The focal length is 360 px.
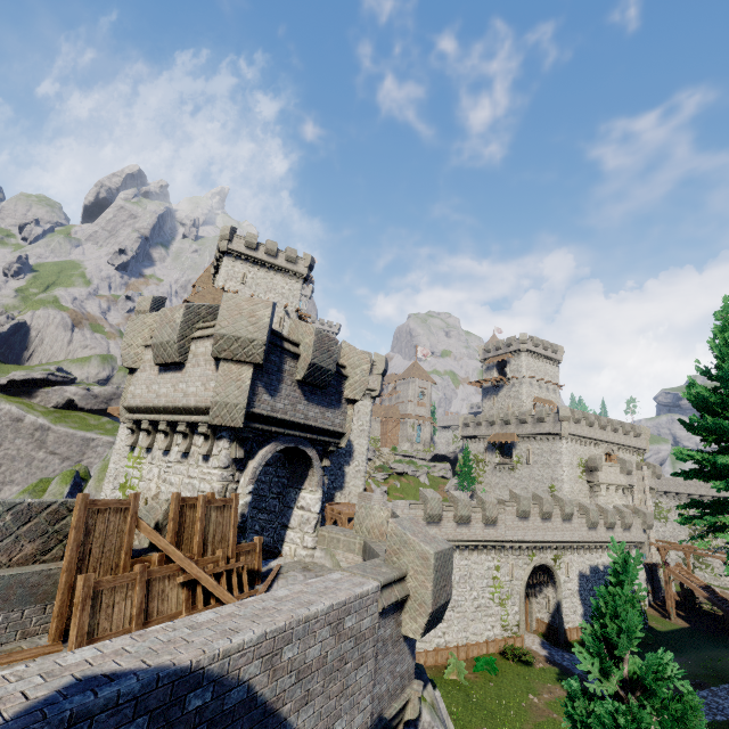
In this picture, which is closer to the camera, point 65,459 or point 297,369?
point 297,369

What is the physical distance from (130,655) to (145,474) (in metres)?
8.68

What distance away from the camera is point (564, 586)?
33.8m

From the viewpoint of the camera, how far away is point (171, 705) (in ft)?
12.4

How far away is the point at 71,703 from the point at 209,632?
1.62 m

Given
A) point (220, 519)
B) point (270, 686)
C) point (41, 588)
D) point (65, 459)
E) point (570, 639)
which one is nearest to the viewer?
point (270, 686)

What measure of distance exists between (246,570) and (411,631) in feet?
13.9

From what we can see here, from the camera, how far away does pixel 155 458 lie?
447 inches

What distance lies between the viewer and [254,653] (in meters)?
4.68

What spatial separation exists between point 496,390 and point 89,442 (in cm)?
6703

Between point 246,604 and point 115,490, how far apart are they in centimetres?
2454

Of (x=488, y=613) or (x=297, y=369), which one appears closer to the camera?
(x=297, y=369)

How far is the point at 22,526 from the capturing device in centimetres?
607

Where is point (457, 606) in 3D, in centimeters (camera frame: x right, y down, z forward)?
(716, 1868, 2812)

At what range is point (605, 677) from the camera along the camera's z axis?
8.00 meters

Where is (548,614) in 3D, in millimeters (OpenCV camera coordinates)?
(17081, 23215, 33844)

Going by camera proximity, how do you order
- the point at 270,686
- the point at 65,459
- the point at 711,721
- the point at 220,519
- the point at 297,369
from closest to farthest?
the point at 270,686
the point at 220,519
the point at 297,369
the point at 711,721
the point at 65,459

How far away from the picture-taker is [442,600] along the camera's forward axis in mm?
8430

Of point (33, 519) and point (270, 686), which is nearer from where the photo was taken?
point (270, 686)

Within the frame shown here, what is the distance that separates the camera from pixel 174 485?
1045cm

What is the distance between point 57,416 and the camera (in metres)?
55.6

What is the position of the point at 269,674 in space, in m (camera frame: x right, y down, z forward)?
(-1.27, 4.14, 4.86)

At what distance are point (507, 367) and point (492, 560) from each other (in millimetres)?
43397
